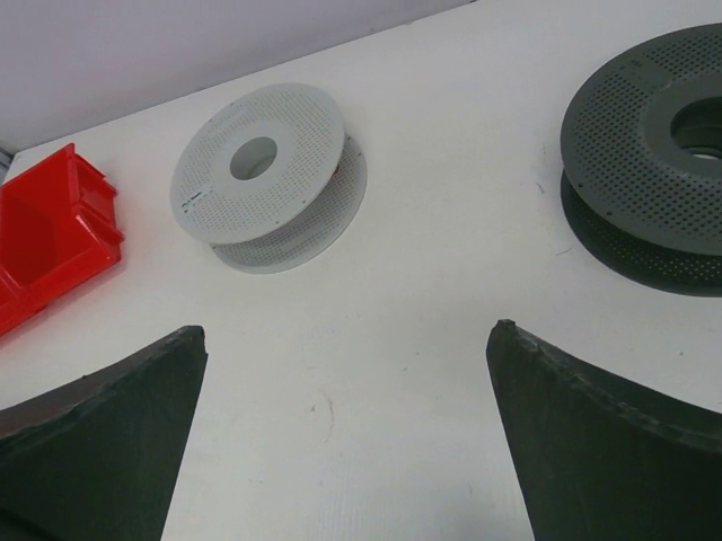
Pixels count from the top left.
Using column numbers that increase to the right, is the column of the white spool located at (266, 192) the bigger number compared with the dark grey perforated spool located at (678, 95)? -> no
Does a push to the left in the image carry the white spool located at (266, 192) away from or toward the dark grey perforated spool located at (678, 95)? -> away from
